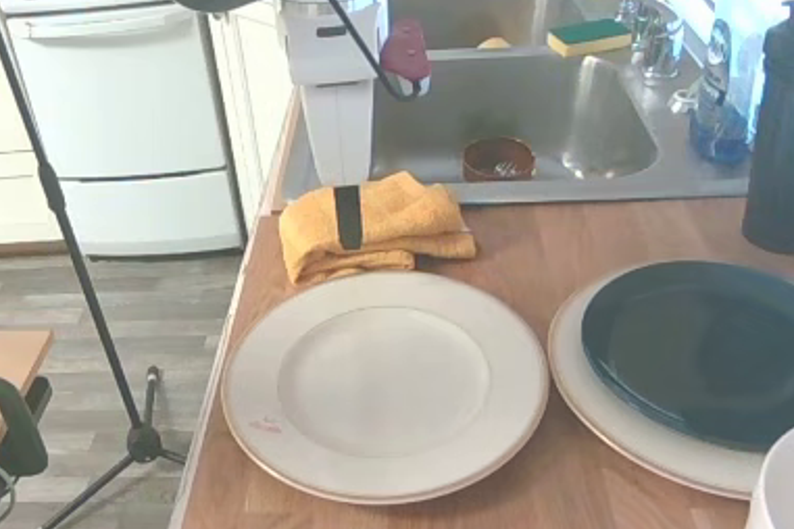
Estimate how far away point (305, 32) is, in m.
0.584
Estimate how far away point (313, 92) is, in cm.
57.6
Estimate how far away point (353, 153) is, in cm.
58.5
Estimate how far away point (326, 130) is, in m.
0.577
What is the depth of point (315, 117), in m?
0.575
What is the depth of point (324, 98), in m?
0.573
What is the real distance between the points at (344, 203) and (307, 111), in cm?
11.3
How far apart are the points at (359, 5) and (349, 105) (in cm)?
7.6
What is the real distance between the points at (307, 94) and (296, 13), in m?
0.064
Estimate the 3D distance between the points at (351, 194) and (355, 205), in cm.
1.2
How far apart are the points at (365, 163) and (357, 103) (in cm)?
4.6
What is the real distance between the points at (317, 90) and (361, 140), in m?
0.048
